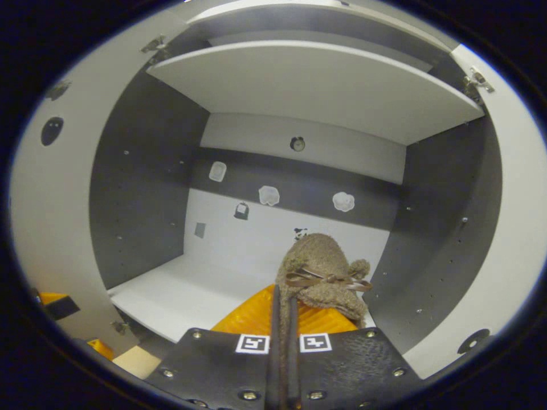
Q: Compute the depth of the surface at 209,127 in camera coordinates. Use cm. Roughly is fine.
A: Somewhere near 41 centimeters.
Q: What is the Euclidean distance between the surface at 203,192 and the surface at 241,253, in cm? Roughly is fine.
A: About 19 centimeters apart.
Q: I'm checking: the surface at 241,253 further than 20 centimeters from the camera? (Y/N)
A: Y
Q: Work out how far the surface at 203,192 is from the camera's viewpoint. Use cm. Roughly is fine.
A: I'd estimate 43 centimeters.
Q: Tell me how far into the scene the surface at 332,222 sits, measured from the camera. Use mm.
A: About 384 millimeters from the camera.
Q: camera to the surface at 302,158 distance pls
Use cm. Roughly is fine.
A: I'd estimate 39 centimeters.
